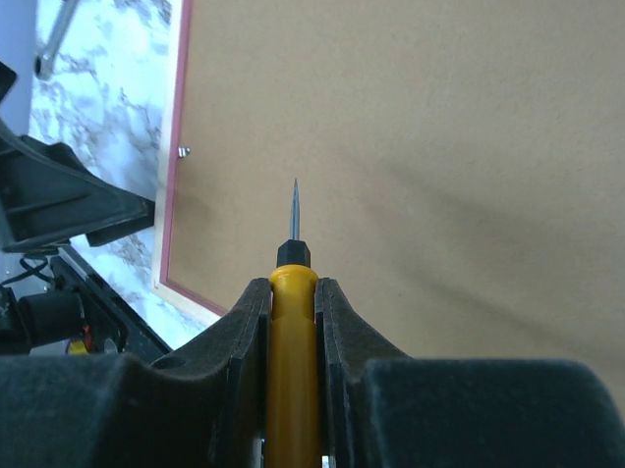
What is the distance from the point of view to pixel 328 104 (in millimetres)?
239

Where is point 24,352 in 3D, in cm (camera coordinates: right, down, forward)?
(-31.6, 13.0, 41.8)

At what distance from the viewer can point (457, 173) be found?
195 millimetres

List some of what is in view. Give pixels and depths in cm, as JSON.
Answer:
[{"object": "screwdriver", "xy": [294, 342], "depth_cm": 10.8}]

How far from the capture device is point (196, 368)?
0.218 ft

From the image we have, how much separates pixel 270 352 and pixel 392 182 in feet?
0.454

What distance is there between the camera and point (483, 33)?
184mm

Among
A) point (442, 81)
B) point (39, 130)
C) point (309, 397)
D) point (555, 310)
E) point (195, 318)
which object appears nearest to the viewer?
point (309, 397)

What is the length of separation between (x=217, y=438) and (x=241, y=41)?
0.922 feet

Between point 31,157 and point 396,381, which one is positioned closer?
point 396,381

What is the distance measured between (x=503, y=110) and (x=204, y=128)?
8.71 inches

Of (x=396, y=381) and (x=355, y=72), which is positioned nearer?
(x=396, y=381)

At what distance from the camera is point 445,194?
0.200 m

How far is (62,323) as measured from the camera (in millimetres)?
451

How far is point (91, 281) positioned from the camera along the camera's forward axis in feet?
1.564

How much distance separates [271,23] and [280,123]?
0.068 m

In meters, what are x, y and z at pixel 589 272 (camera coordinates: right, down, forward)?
(0.120, 0.017, 0.165)

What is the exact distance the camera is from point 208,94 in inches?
12.00
